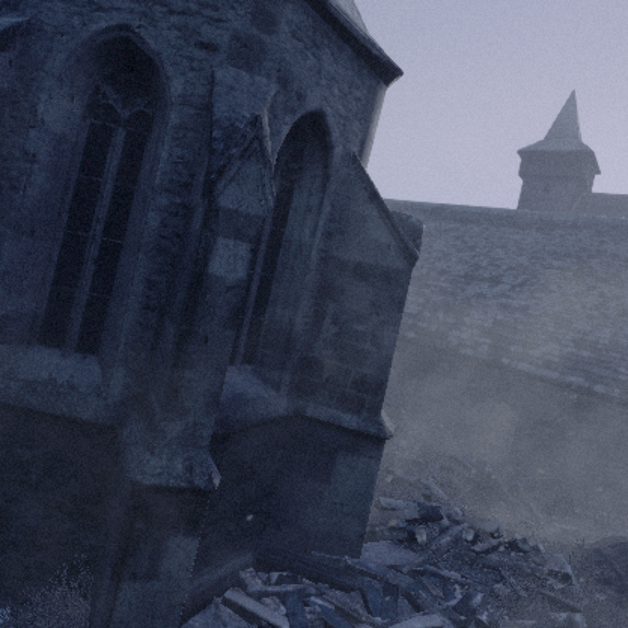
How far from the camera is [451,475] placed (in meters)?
11.9

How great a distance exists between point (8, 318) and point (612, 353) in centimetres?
1521

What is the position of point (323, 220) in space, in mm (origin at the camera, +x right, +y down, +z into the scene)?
(123, -1358, 6774)

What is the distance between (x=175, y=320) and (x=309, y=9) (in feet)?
13.1

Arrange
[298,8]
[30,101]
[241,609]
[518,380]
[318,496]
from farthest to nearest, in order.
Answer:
[518,380], [318,496], [241,609], [298,8], [30,101]

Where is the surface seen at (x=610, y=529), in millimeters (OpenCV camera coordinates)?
(6678, 4758, 11932)

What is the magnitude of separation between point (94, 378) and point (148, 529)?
5.94ft

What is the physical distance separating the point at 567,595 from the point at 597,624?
450mm

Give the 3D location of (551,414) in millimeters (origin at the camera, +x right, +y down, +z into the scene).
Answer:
(6739, 2758, 14516)

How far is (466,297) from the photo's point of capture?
58.7 feet

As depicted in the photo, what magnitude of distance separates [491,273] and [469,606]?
13.3 meters

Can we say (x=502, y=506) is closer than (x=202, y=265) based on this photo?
No

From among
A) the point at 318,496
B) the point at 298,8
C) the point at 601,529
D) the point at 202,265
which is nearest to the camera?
the point at 202,265

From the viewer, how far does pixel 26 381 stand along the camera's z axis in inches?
200

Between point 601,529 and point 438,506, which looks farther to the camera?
point 601,529

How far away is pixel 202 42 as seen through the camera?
15.7 ft

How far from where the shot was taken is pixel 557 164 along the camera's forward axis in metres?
30.6

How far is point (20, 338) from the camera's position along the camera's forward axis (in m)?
5.28

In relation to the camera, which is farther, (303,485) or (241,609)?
(303,485)

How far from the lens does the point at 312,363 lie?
7.29m

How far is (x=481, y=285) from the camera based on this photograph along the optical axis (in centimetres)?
1823

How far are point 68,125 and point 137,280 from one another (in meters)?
1.95

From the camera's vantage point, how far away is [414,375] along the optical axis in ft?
55.7
